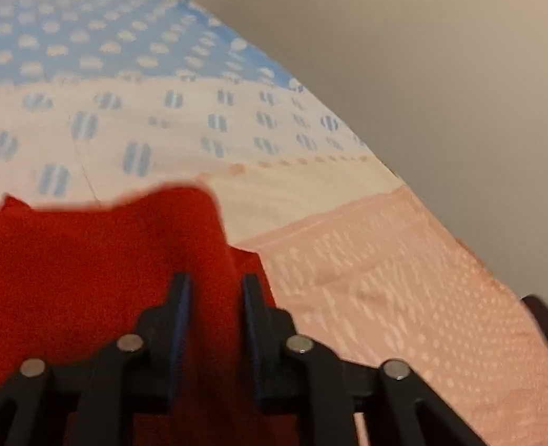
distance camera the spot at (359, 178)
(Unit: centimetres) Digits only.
40.8
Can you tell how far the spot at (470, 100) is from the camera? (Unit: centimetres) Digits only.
90.2
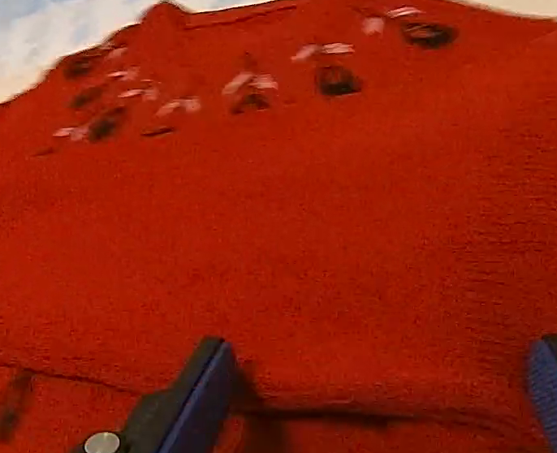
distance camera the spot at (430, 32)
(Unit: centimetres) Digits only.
20.9
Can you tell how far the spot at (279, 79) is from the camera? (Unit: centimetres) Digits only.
22.5
